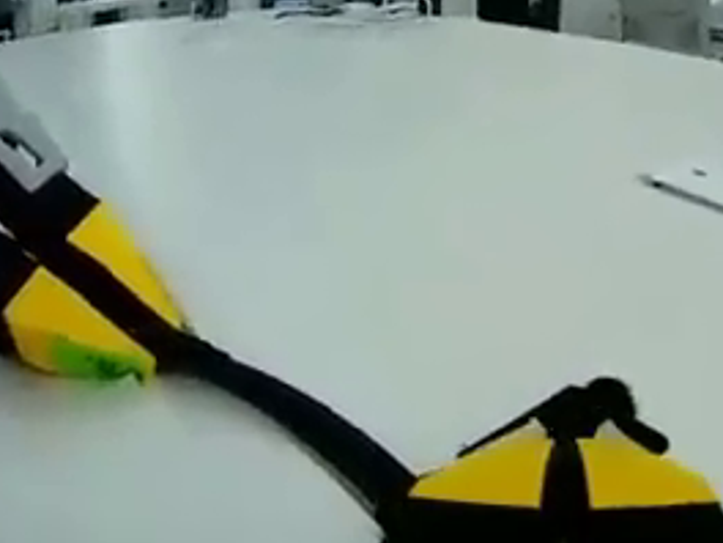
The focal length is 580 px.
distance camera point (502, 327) 184 mm
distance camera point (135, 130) 418 mm
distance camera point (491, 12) 2549 mm
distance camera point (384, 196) 289 mm
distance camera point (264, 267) 229 mm
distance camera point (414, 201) 282 mm
